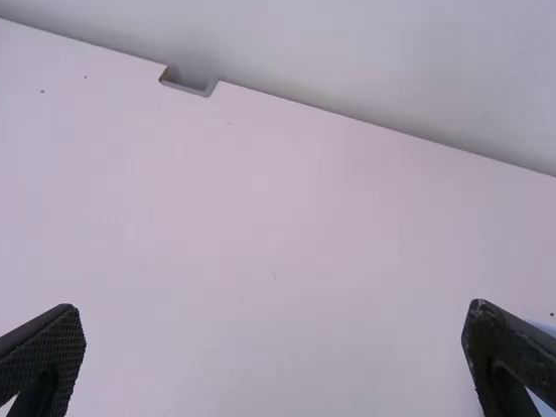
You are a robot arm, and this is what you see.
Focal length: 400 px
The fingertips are 24 centimeters off the table.
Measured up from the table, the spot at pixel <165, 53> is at 0 centimeters.
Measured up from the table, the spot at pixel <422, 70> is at 7 centimeters.
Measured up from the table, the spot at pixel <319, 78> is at 2 centimeters.
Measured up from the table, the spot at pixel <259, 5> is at 9 centimeters.
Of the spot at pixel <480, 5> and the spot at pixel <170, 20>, the spot at pixel <170, 20> is lower.
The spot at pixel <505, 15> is 15 centimeters above the table.
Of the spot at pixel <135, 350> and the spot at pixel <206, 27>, the spot at pixel <135, 350> is lower.
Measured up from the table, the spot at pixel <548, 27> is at 14 centimeters.
